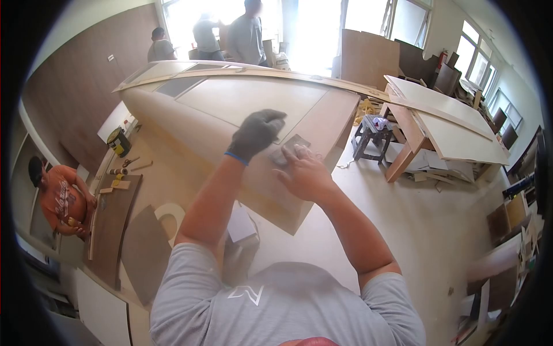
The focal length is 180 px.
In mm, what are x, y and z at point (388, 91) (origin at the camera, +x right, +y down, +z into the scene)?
(1115, -862, 1426)

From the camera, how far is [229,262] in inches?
53.13

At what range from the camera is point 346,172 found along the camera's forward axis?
70.67 inches

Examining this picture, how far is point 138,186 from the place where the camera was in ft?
2.758

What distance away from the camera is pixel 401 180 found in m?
1.667

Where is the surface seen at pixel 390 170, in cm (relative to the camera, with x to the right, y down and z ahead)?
(121.4, -4.7, 167.5)

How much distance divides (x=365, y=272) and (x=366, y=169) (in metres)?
1.653

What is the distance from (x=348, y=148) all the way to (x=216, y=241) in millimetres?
1851

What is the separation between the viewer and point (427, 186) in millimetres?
1691

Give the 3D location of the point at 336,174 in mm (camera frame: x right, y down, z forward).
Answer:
(592, -6, 1801)

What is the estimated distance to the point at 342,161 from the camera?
1808 millimetres

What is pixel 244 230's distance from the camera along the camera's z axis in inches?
47.18

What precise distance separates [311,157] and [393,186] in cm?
180.1

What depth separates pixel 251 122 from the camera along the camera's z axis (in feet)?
1.137

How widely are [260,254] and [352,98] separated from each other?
52.06 inches

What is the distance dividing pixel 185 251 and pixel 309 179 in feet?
0.944

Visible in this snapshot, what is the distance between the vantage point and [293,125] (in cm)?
52.6
